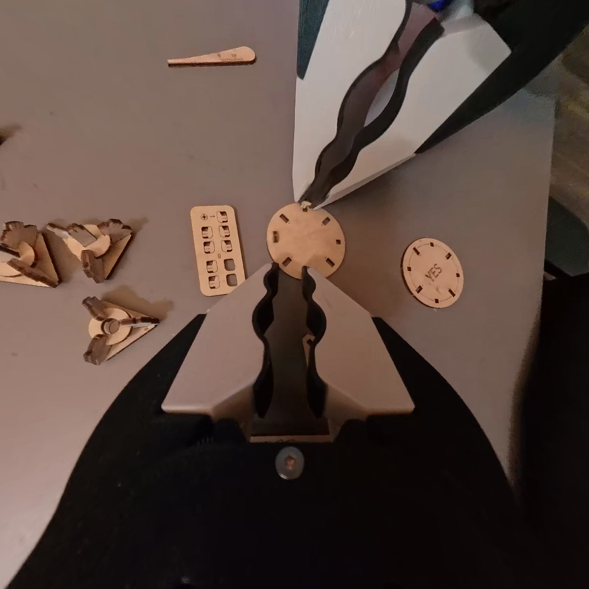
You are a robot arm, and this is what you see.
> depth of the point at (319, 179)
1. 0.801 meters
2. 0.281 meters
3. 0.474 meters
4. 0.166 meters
4
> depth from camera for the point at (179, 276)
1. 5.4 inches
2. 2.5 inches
1
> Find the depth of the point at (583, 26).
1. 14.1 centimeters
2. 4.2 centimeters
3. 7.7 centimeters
3
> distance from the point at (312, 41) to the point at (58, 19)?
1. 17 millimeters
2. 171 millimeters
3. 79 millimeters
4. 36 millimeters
2
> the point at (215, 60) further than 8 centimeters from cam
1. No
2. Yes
2
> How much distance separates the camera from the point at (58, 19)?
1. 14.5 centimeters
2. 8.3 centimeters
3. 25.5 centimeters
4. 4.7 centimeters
1
